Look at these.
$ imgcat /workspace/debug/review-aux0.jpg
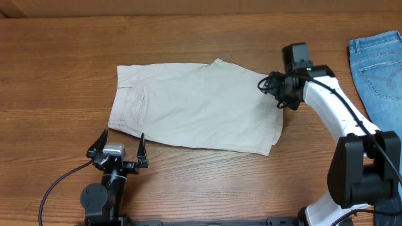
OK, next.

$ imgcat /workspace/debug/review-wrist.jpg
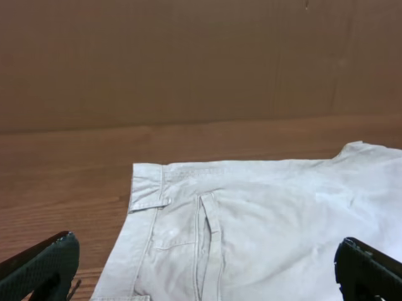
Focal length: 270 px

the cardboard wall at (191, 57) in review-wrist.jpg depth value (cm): 56
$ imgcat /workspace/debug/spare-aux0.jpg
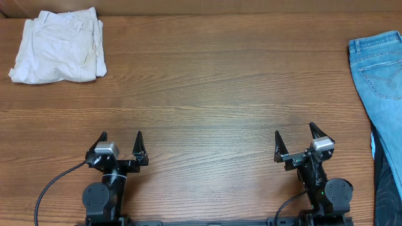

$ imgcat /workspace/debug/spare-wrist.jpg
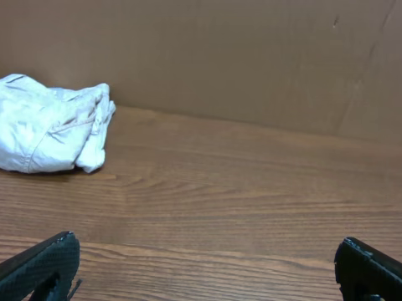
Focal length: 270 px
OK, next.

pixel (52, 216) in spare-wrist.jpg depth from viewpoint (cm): 32
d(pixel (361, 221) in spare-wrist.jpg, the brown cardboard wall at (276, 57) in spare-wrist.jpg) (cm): 35
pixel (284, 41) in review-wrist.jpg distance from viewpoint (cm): 56
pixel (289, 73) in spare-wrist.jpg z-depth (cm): 58
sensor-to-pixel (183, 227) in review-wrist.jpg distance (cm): 31
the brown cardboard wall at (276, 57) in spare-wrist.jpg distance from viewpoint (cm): 56
